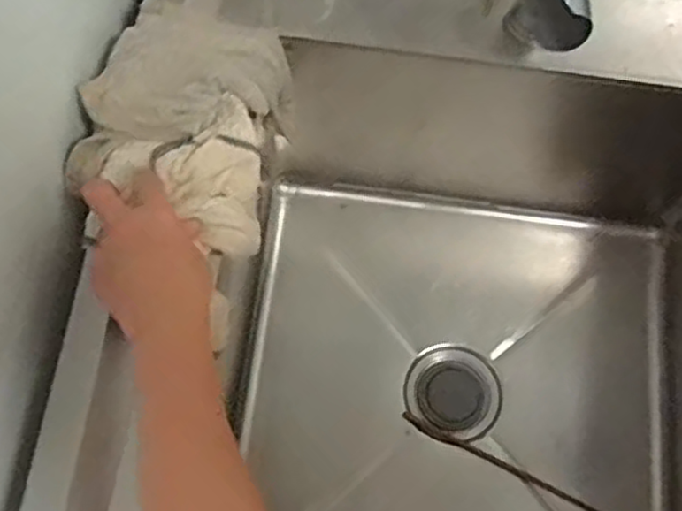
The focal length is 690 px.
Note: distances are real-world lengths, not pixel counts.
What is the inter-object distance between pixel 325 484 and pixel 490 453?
0.643ft

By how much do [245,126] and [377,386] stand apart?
1.238 ft

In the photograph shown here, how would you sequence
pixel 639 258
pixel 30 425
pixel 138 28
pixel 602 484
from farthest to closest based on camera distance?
pixel 639 258 → pixel 602 484 → pixel 138 28 → pixel 30 425

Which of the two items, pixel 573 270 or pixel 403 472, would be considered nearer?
pixel 403 472

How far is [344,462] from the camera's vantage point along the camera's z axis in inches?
31.31

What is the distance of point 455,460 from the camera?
0.797 metres

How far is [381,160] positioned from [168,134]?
368 millimetres

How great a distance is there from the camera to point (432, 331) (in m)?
0.886

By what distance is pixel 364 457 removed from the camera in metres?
0.801

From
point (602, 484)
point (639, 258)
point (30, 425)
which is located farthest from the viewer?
point (639, 258)

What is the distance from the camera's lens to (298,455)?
0.788m

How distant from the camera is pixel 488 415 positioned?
80.8 cm

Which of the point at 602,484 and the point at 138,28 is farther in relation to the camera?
the point at 602,484

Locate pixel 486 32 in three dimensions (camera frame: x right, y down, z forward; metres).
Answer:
(0.136, -0.206, 0.663)

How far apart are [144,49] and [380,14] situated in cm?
24.2

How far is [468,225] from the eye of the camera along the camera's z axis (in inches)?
35.36

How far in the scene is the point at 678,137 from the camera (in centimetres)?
84.6

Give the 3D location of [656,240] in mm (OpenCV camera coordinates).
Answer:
(395, -17, 871)

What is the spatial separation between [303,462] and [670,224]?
1.801 ft

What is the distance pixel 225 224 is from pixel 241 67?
0.152 meters

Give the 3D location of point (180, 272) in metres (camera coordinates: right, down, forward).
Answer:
(-0.108, 0.012, 0.463)

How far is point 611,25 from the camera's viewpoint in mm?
671
